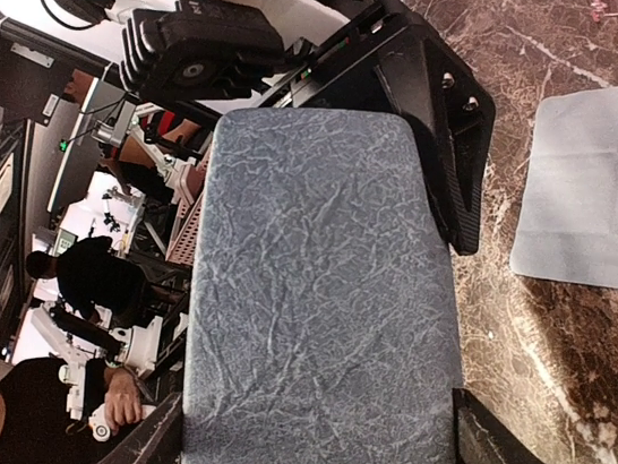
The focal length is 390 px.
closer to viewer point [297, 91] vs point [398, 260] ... point [398, 260]
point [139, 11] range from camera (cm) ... 10
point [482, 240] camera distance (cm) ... 27
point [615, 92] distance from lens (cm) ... 20
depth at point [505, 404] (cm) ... 20
